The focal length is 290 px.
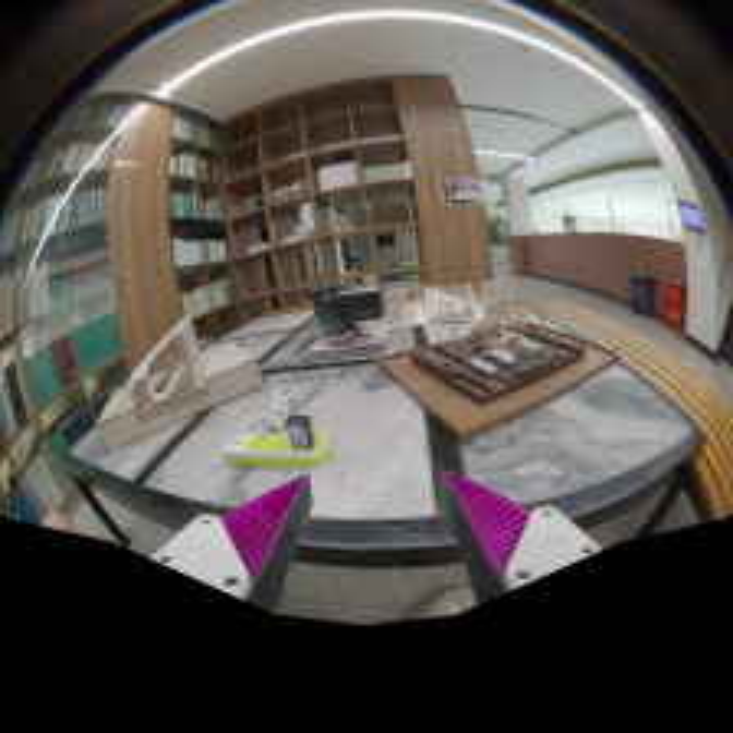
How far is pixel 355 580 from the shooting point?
0.620m

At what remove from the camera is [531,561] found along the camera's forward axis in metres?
0.063

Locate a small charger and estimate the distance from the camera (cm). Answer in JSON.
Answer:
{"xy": [299, 427], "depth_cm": 43.2}

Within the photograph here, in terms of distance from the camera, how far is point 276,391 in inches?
26.98

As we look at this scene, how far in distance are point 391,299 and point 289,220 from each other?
2709 mm

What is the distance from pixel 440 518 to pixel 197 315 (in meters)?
2.677

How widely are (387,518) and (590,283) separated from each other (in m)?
6.028

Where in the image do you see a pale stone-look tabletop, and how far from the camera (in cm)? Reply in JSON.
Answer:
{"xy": [394, 443], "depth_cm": 48.0}

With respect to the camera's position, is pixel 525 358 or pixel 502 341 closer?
pixel 525 358

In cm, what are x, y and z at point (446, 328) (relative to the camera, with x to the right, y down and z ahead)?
(30.9, -14.4, 107.9)

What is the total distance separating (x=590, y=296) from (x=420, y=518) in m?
5.402

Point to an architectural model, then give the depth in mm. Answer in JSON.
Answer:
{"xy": [499, 361], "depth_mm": 618}

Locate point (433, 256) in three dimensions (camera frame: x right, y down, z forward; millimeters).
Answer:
(689, -1131, 2765)

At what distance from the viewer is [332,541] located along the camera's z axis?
0.309 metres

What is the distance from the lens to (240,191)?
2.890 metres

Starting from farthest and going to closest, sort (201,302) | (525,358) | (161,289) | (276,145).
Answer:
(276,145) > (201,302) > (161,289) > (525,358)

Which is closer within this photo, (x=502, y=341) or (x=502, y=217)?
(x=502, y=341)

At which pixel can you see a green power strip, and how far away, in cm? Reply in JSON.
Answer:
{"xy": [260, 456], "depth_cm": 45.6}

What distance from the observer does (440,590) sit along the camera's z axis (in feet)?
1.820

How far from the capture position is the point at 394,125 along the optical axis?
8.097 feet

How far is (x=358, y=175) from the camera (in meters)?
2.626
